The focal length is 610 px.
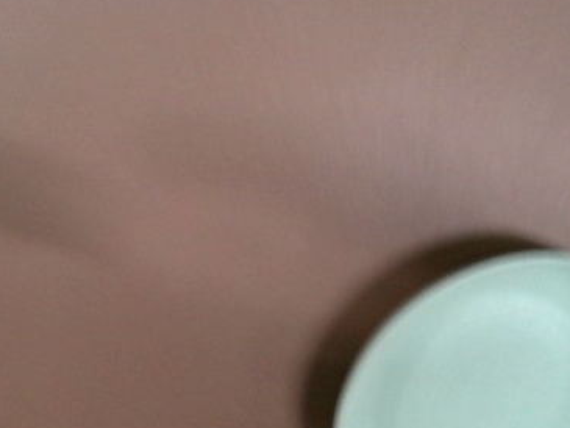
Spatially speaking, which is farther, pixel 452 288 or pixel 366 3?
pixel 452 288

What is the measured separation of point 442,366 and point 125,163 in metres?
0.20

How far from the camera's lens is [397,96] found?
302 mm

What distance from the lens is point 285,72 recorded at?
0.943ft

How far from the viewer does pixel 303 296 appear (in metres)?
0.32

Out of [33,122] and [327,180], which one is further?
[327,180]

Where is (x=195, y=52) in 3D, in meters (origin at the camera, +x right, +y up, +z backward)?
(-0.040, 0.071, -0.277)

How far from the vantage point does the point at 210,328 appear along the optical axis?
31.4 cm

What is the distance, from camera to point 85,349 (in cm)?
30.3

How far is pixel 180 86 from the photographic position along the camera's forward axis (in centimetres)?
27.9

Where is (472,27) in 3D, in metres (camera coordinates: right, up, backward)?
(0.087, 0.086, -0.301)

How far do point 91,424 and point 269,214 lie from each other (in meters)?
0.15

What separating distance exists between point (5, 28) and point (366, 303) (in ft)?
0.72

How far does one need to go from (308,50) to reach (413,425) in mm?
216

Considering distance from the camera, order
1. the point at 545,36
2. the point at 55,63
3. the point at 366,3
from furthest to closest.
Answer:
1. the point at 545,36
2. the point at 366,3
3. the point at 55,63

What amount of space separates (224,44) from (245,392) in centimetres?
18.2

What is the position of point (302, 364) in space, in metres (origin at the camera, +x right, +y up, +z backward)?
(0.009, -0.084, -0.331)

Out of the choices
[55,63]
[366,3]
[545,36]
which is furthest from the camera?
[545,36]

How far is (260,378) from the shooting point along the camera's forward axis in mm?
328

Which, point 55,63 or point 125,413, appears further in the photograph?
point 125,413

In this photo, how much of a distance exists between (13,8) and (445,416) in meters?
0.31

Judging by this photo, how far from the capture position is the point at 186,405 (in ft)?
1.06

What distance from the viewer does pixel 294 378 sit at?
0.33 m
